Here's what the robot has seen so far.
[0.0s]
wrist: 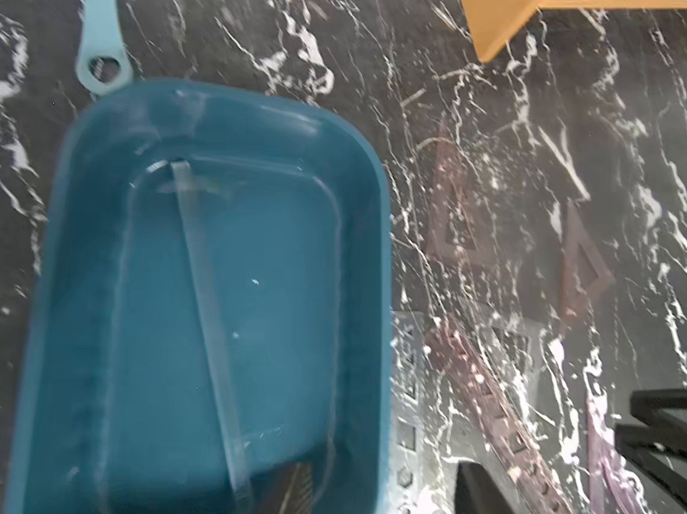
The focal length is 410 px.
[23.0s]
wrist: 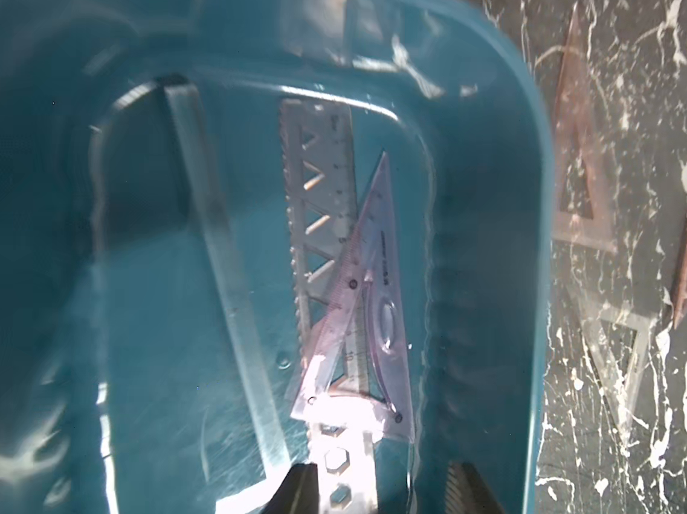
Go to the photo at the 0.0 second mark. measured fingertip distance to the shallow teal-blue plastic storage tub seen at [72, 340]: 194 mm
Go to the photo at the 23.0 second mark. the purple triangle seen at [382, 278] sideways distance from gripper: 2 mm to the left
